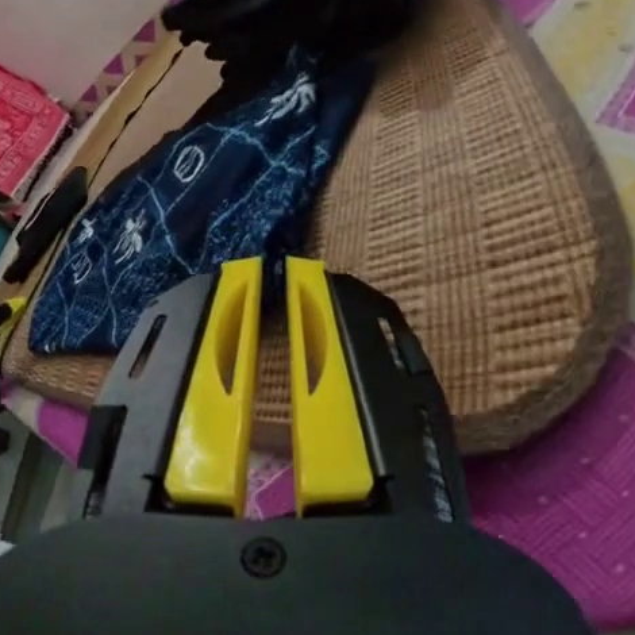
1. Estimate how far from the lens the surface at (x=91, y=76) is.
Around 6.5 feet.
2. Estimate how far from the lens the surface at (x=0, y=157) is.
Around 6.3 feet.
3. Estimate how far from the lens the surface at (x=31, y=65) is.
Around 6.1 feet.
4. Estimate how far from the lens the surface at (x=120, y=23) is.
Around 5.3 feet.
5. Estimate how far from the lens the surface at (x=34, y=53) is.
Around 5.8 feet.
